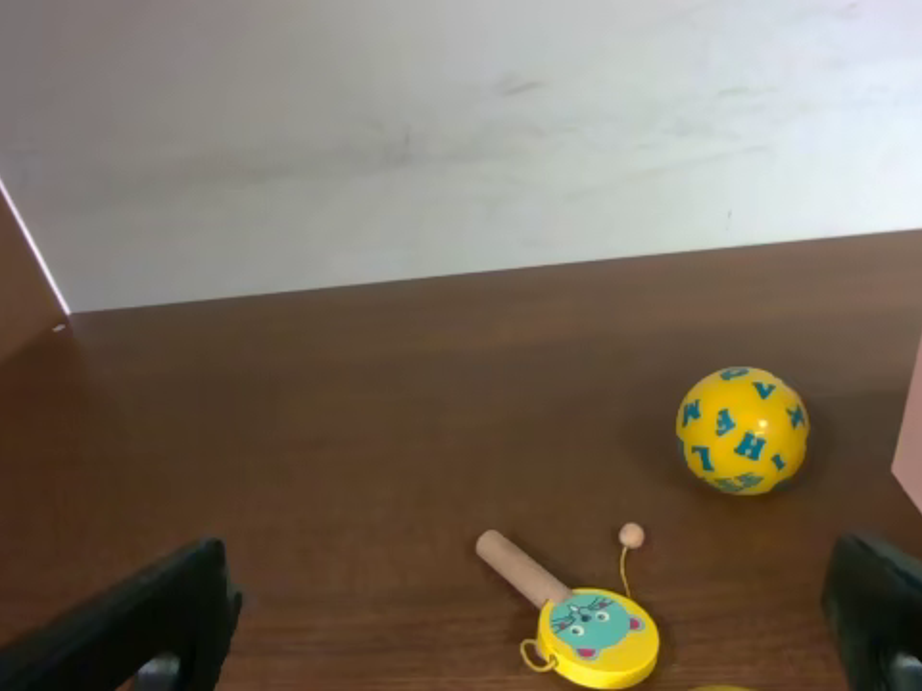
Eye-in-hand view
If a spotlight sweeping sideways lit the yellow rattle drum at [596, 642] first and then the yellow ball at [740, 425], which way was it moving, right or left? right
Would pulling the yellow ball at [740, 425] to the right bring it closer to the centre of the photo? no
